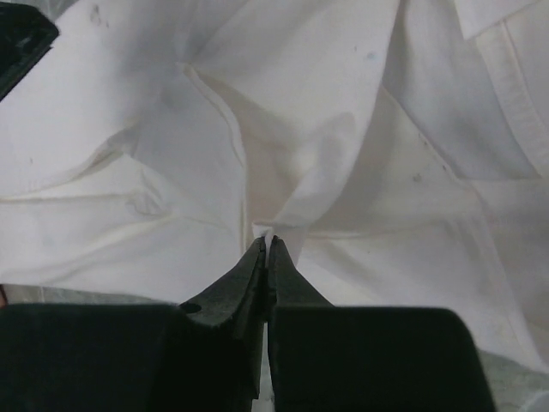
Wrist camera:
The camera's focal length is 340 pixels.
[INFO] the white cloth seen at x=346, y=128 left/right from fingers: Right: 1.5 inches.
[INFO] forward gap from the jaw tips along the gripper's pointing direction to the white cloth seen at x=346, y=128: 2.3 inches.
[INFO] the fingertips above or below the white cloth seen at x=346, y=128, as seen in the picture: Below.
